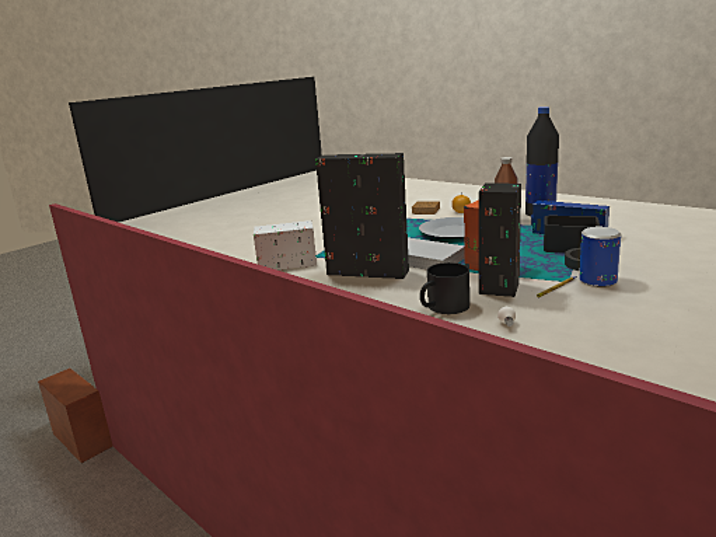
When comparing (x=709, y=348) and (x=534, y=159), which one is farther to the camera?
(x=534, y=159)

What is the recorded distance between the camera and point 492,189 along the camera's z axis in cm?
110.2

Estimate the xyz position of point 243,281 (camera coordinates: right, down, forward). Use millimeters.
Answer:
(-234, 25, 1137)

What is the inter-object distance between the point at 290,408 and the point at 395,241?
424 mm

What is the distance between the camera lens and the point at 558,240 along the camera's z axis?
1356 millimetres

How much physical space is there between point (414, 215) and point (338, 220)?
1.803ft

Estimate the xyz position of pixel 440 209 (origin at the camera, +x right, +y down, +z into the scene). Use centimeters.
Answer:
(26.8, -19.2, 181.8)

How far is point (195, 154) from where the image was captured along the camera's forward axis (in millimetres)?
2147

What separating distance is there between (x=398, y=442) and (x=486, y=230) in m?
0.445

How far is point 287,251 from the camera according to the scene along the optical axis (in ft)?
4.538

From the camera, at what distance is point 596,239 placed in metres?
1.129

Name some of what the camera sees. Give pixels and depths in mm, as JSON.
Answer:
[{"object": "bin", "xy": [566, 234], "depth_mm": 1346}, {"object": "plate", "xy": [444, 227], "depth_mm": 1613}, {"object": "can", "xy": [600, 257], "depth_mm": 1138}, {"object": "box", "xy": [499, 239], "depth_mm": 1116}]

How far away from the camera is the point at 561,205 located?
4.777 ft

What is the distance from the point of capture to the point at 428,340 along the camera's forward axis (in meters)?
0.835

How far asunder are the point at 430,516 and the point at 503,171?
949 millimetres

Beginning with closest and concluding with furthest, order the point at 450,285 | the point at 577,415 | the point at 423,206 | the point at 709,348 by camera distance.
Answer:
the point at 577,415 < the point at 709,348 < the point at 450,285 < the point at 423,206

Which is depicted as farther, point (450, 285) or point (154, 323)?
point (154, 323)

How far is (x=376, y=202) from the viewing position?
1235mm
